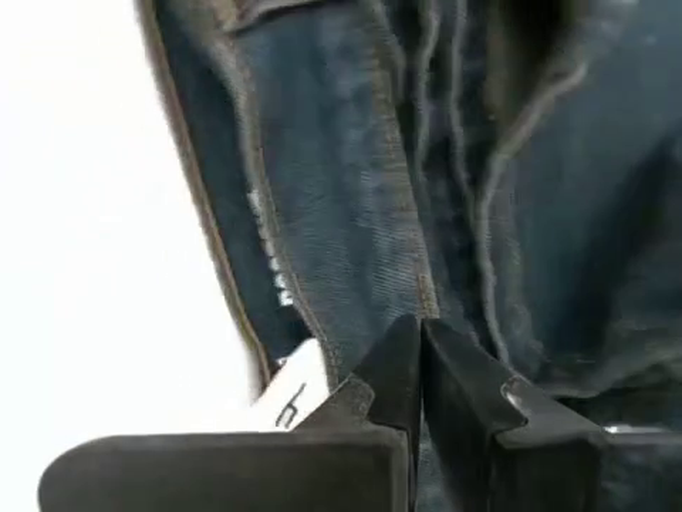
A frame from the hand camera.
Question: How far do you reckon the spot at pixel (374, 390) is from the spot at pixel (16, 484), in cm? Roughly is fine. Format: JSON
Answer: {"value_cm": 11}

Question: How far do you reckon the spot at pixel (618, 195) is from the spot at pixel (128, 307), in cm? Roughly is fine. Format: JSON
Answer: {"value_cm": 15}

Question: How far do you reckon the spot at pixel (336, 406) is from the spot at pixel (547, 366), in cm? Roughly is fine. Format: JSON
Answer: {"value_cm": 11}

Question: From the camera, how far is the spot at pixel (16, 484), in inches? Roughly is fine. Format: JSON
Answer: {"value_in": 5}

